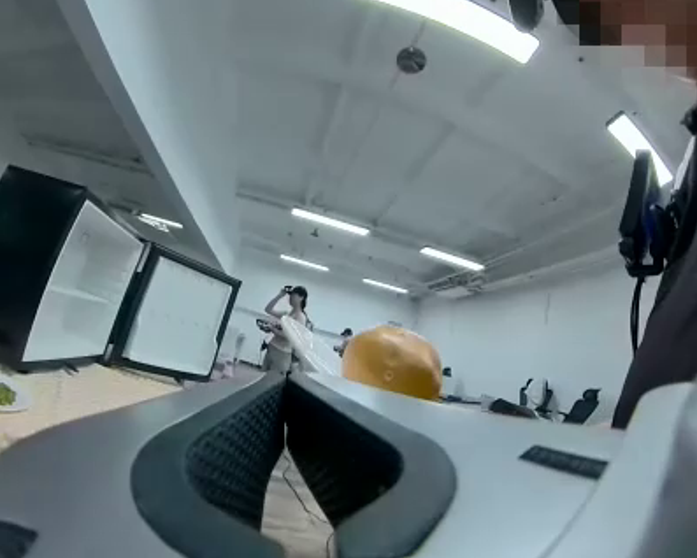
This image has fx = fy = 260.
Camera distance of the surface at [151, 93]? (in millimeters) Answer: 1268 millimeters
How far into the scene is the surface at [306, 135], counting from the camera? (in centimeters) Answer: 335.1 centimeters
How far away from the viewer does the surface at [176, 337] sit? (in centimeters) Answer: 88.0 centimeters
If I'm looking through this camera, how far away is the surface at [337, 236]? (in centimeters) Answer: 585.8 centimeters
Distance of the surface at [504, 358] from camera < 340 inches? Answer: Yes
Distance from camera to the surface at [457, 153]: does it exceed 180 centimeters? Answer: Yes
